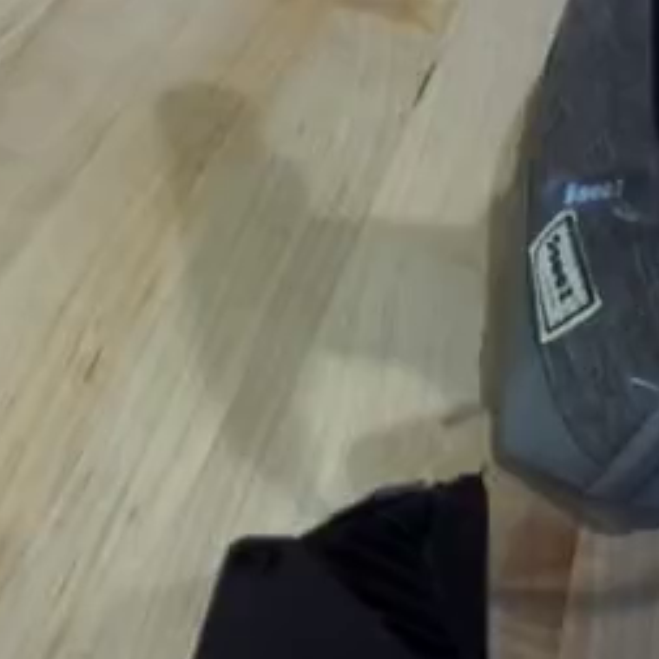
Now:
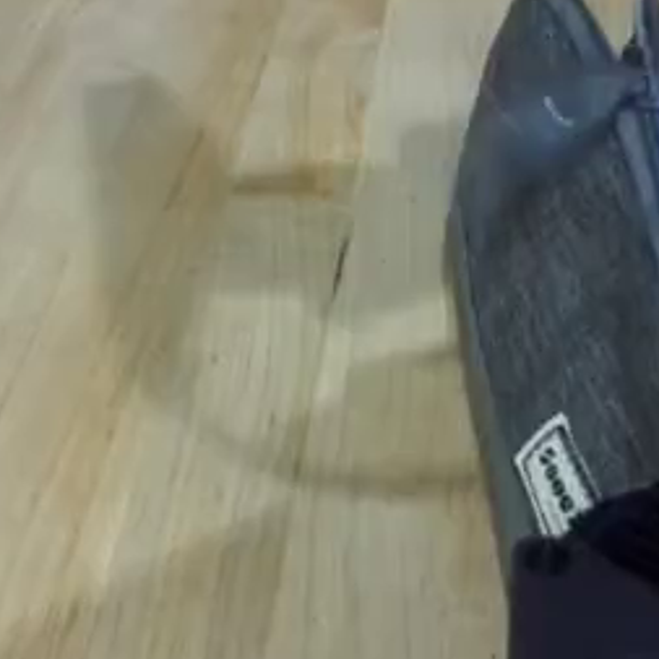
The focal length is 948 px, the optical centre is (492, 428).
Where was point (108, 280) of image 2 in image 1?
[218, 49]
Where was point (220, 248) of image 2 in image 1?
[321, 46]
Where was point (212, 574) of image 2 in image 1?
[268, 293]
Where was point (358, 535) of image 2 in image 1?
[398, 294]
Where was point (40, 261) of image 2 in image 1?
[162, 21]
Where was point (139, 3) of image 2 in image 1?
out of view
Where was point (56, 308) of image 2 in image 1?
[169, 61]
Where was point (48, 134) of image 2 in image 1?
out of view
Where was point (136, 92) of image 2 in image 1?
out of view
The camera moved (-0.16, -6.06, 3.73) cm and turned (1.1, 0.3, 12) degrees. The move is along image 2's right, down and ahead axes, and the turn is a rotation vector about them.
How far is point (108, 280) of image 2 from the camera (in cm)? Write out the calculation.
Same point in image 1: (218, 49)
Lens distortion: small
Without the rotation = (218, 49) rotated by (-1.1, -0.3, -12) degrees = (144, 134)
Shift in y = 134 - 280 = -146 px
Pixels from centre = 134 - 428 = -294 px
Depth = (focal length * move down - pixels from centre * move ahead) / shift = (948 * (-6.06) - (-294) * 3.73) / (-146) = (-5744.88 - (-1096.62)) / (-146) = -4648.26 / (-146) = 31.8 cm
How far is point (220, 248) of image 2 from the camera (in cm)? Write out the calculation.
Same point in image 1: (321, 46)
Lens distortion: small
Without the rotation = (321, 46) rotated by (-1.1, -0.3, -12) degrees = (244, 110)
Shift in y = 110 - 248 = -138 px
Pixels from centre = 110 - 428 = -318 px
Depth = (focal length * move down - pixels from centre * move ahead) / shift = (948 * (-6.06) - (-318) * 3.73) / (-138) = (-5744.88 - (-1186.14)) / (-138) = -4558.74 / (-138) = 33.0 cm
